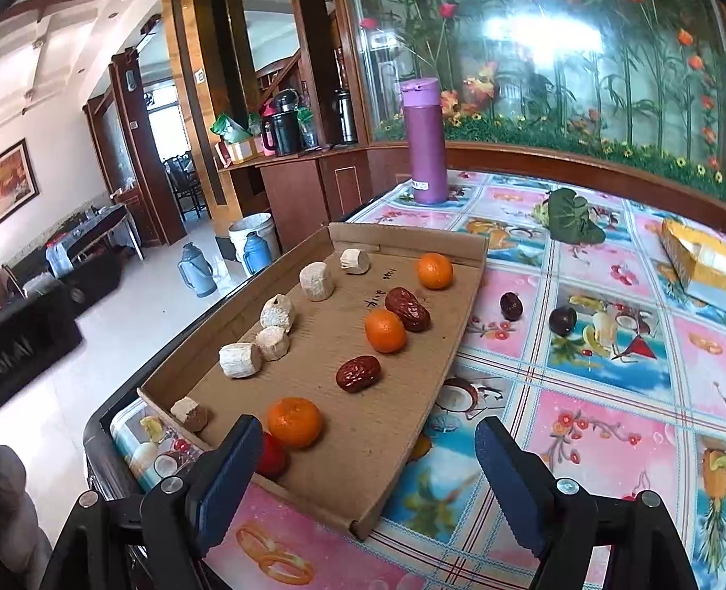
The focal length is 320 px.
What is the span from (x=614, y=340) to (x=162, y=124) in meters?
5.082

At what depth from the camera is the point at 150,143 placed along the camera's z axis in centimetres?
276.0

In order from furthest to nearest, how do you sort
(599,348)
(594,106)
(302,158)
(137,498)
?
(302,158)
(594,106)
(599,348)
(137,498)

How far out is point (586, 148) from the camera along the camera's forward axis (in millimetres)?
983

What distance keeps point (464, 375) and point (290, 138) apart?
163.7cm

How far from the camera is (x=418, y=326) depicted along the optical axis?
0.847 ft

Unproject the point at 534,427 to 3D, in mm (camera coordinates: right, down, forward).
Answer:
(113, 84, 175)

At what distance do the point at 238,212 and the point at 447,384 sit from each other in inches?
85.51

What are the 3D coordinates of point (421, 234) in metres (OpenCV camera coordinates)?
(0.065, -0.069, 0.356)

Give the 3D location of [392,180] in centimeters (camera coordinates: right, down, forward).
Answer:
(14.0, -56.5, 150.4)

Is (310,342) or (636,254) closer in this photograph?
(310,342)

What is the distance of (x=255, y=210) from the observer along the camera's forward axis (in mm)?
2144

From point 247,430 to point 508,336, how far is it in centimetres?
22.4

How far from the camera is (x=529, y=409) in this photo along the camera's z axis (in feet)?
0.615

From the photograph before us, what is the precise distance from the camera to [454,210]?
0.504 metres

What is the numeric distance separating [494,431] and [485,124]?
56.84 inches

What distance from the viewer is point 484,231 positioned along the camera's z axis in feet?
1.392

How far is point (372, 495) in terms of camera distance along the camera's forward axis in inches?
6.11

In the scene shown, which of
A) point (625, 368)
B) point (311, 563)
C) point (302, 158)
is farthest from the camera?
point (302, 158)

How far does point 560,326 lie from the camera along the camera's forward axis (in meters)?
0.234

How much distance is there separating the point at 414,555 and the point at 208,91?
2.317 m

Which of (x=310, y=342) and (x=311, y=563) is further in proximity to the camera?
(x=310, y=342)

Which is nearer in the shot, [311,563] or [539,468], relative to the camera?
[539,468]
